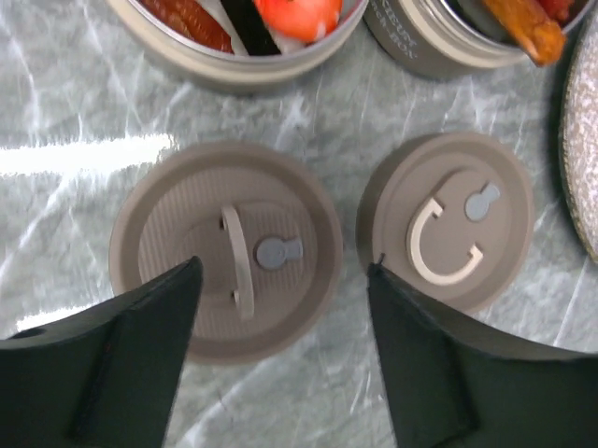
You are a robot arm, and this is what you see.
Measured from the camera, the point at (331, 179) is 0.208 meters away.
The point at (323, 150) is at a depth of 0.205 meters.
The image puts the point at (217, 249) at a depth of 0.180 meters.
